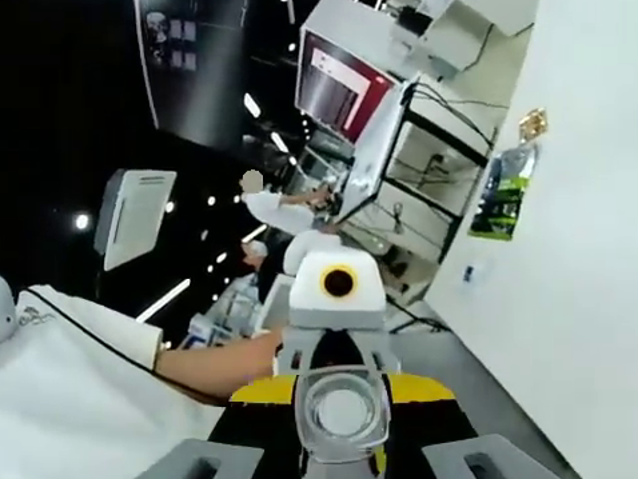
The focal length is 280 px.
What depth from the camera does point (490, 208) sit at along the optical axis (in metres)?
0.368

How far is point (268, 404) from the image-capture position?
0.083 metres

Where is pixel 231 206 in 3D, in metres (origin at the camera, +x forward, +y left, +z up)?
(4.758, 1.528, 0.588)

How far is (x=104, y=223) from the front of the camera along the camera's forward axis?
76.00 inches

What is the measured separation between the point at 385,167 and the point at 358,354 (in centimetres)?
34.0

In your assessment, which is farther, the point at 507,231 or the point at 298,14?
the point at 298,14

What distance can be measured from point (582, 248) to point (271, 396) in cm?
28.8

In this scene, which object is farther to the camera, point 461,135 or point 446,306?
point 461,135

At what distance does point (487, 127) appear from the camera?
175.8 centimetres

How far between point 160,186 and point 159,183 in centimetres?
4.9

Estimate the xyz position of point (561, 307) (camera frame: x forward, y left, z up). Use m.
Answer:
(0.185, -0.223, -0.061)

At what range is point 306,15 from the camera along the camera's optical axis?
12.077 feet

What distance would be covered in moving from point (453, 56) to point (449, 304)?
11.741 feet

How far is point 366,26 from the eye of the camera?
3.381m

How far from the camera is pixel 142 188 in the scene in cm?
220.7

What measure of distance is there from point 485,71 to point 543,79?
113.28 inches

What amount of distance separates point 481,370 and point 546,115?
374 mm

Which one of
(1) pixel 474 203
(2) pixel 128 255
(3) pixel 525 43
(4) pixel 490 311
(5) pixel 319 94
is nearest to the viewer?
(4) pixel 490 311

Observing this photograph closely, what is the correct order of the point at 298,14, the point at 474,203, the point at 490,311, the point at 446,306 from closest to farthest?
the point at 490,311 < the point at 446,306 < the point at 474,203 < the point at 298,14

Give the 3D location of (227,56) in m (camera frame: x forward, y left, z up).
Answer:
(0.528, 0.218, 0.421)

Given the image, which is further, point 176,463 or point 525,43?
point 525,43

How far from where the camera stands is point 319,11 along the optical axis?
135.86 inches

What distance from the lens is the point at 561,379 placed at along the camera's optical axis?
0.485ft
